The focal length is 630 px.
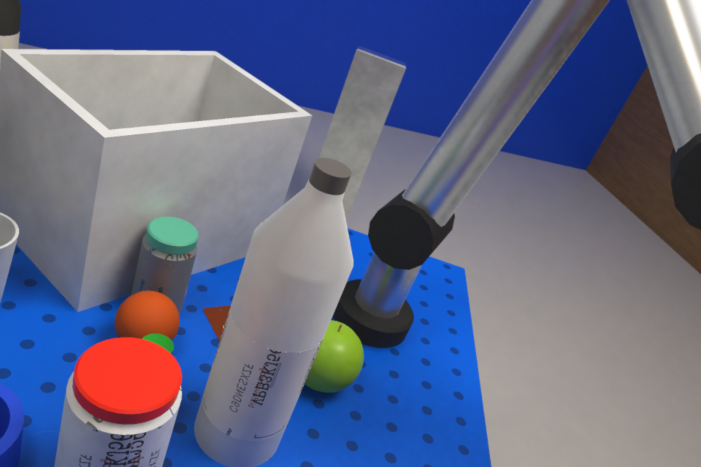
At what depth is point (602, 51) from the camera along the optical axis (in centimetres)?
362.4

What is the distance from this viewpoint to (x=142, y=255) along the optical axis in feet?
2.269

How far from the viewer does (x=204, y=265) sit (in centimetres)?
83.4

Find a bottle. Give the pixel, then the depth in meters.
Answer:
[277,321], 0.513 meters

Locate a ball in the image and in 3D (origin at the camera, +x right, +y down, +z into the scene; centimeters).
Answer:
(147, 316), at (-20.9, 8.5, 64.9)

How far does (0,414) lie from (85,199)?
0.217m

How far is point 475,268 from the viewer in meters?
2.489

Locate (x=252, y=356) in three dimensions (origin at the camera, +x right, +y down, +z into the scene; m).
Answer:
(-0.083, 0.104, 0.535)

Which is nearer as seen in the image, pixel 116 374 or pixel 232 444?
pixel 116 374

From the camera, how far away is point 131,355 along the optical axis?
487 millimetres

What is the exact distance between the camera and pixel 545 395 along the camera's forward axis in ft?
6.429

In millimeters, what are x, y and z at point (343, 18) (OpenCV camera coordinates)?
(-34, -1069, 3133)

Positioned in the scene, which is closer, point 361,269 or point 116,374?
point 116,374

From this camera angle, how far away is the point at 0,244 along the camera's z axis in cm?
66.7

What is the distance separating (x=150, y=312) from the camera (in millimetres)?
651

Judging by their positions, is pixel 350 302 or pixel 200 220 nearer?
pixel 200 220

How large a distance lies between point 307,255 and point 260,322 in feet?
0.244

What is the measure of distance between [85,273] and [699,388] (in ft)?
7.578

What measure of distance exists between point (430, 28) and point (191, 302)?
281.9 cm
